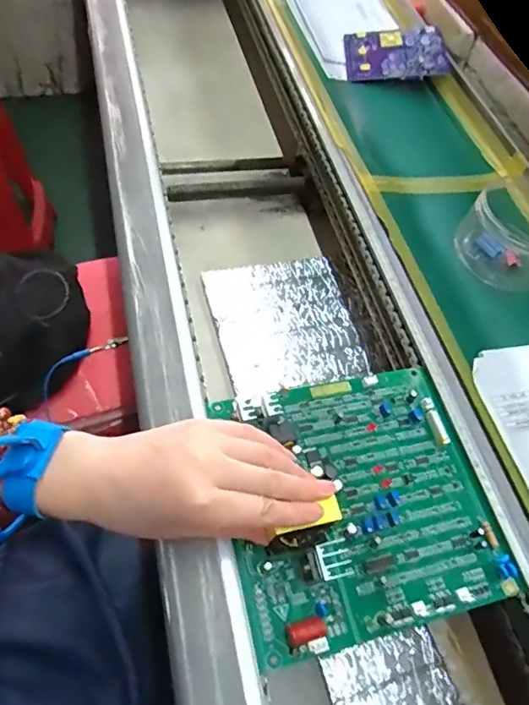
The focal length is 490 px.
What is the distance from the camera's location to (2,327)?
0.624 m

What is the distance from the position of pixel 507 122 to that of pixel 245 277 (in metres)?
0.402

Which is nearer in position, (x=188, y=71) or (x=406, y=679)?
(x=406, y=679)

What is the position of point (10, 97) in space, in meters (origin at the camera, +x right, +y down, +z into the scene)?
(-0.871, -0.874, 1.684)

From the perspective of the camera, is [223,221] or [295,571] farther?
[223,221]

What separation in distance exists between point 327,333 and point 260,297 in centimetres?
8.6

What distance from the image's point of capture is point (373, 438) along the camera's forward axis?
38.2cm

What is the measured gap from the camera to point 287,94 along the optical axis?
2.095 ft

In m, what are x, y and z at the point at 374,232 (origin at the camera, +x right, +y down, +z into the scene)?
(0.110, -0.120, 0.490)

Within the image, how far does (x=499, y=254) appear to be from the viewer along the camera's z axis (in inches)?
19.07

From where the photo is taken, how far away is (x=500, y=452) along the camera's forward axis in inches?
14.73

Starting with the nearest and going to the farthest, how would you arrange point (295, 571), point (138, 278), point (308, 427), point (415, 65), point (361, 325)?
point (295, 571) → point (308, 427) → point (138, 278) → point (361, 325) → point (415, 65)

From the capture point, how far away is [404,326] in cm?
44.3

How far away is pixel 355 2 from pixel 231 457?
0.727m

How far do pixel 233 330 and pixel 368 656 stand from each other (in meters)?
0.324

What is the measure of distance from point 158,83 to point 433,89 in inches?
17.51

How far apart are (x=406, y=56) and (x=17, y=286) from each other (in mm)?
586

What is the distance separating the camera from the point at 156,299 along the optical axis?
408 mm

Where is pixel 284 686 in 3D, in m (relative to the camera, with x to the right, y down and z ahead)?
(0.015, 0.257, 0.378)

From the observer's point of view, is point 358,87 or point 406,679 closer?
point 406,679

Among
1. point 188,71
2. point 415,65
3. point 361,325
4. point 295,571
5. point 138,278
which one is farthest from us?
point 188,71

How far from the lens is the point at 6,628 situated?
411 mm

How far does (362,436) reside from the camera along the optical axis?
38.2cm
